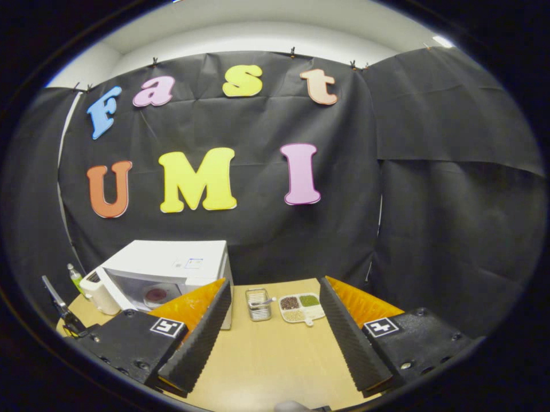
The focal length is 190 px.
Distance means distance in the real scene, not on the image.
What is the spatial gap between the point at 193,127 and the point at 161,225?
1.709 ft

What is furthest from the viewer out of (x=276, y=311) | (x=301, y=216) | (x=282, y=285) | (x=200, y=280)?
(x=301, y=216)

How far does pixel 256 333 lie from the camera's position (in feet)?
1.413

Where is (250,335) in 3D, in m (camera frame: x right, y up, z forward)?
(-0.072, -0.449, 0.422)

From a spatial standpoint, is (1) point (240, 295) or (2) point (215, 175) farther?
(2) point (215, 175)

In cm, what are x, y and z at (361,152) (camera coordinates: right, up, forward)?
(42.8, 30.2, 80.1)

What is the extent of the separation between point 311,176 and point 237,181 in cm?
32.4

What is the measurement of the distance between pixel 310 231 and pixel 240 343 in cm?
61.2

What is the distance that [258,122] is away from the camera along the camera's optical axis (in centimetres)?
72.9

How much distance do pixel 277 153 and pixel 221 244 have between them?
1.588 ft

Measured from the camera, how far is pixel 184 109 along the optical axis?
2.119 ft

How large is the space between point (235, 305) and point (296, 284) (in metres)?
0.286

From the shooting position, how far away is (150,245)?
564mm

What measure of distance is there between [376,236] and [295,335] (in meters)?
0.724

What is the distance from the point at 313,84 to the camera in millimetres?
713

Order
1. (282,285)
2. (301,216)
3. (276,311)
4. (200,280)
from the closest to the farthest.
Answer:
(200,280) → (276,311) → (282,285) → (301,216)

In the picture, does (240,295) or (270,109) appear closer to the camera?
(240,295)

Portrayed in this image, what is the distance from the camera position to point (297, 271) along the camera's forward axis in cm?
86.3

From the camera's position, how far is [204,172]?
73.0 centimetres

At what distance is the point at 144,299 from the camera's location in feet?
1.416

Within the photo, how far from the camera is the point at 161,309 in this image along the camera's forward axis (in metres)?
0.078

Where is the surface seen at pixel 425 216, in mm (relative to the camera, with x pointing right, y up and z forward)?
(630, -44, 569)
